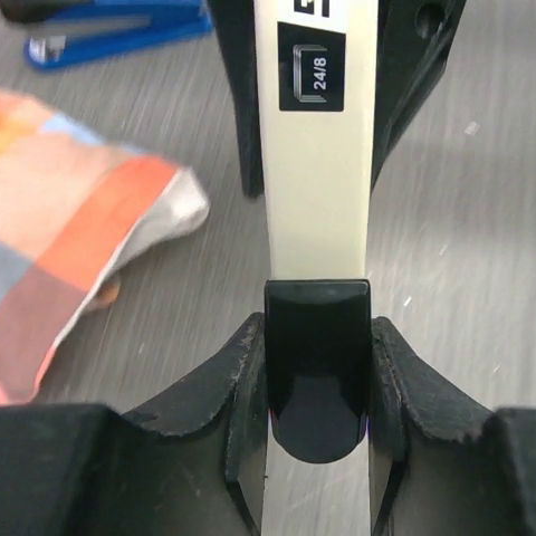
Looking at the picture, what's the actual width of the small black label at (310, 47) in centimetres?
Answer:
1.3 cm
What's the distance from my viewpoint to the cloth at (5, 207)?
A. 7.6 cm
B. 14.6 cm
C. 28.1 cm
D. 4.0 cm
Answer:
C. 28.1 cm
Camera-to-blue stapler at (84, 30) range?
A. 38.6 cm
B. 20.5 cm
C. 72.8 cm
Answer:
A. 38.6 cm
